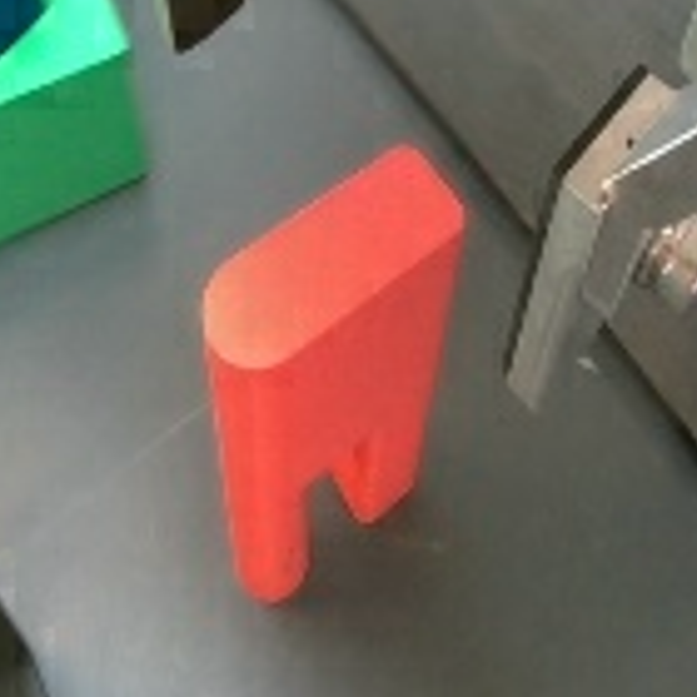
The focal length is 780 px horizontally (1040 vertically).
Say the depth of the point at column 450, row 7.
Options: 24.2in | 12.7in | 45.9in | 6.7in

12.7in

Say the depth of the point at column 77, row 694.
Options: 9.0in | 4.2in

9.0in

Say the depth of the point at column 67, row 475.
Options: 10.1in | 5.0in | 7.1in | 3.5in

10.1in

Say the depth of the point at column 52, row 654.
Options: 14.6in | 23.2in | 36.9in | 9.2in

9.2in

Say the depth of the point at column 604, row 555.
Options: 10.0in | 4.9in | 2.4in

10.0in

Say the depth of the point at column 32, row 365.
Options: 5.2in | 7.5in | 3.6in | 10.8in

10.8in

